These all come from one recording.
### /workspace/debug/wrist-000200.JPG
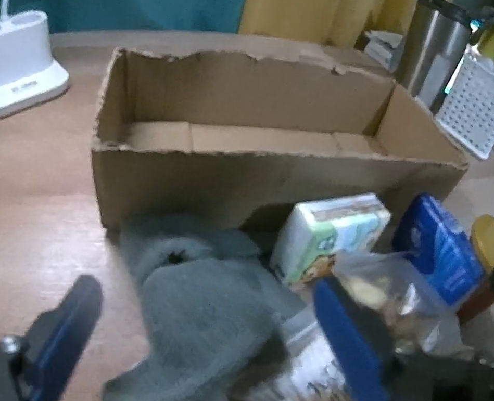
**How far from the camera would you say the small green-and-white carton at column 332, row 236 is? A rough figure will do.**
approx. 15 cm

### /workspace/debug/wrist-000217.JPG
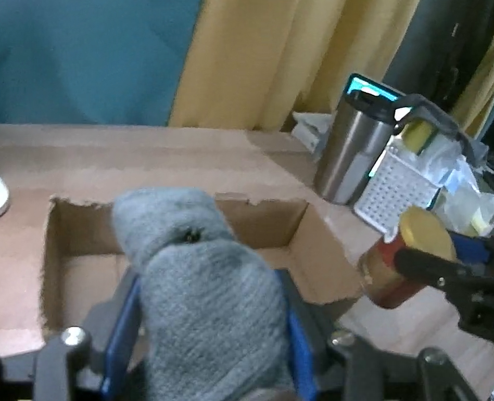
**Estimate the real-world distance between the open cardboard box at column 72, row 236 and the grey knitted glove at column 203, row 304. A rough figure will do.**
approx. 21 cm

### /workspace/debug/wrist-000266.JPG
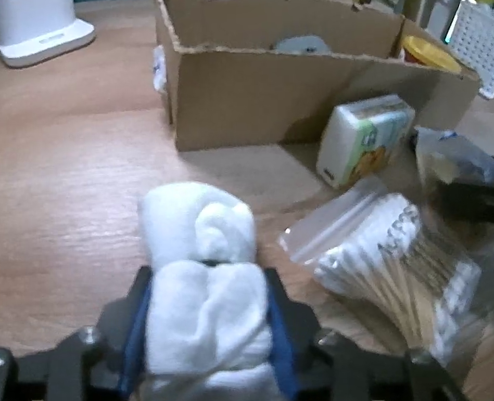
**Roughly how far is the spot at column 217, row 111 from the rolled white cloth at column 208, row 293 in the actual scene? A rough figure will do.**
approx. 10 cm

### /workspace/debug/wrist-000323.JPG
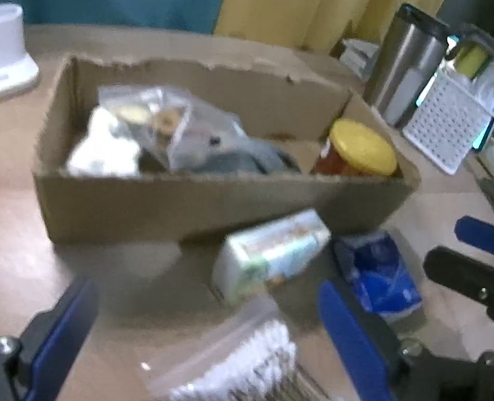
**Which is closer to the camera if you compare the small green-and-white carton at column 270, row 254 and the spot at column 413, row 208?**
the small green-and-white carton at column 270, row 254

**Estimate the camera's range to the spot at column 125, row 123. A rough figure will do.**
approx. 19 cm

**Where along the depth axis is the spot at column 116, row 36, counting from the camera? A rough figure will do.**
approx. 38 cm

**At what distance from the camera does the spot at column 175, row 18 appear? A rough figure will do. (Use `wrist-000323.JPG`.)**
approx. 43 cm

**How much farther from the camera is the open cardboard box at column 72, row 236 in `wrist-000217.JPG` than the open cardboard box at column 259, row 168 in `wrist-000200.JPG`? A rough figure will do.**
9 cm

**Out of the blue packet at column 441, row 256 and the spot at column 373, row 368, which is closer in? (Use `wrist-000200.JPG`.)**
the spot at column 373, row 368

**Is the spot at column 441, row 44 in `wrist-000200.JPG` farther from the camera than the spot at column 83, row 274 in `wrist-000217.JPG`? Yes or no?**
yes

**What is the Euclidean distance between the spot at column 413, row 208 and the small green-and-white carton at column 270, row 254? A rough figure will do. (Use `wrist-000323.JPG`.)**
approx. 23 cm

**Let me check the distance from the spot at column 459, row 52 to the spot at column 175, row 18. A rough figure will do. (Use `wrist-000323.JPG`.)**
approx. 43 cm

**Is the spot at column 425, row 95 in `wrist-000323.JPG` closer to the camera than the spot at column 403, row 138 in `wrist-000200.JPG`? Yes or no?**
no

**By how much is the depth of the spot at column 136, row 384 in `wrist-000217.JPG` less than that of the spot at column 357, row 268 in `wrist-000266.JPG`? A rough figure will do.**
5 cm

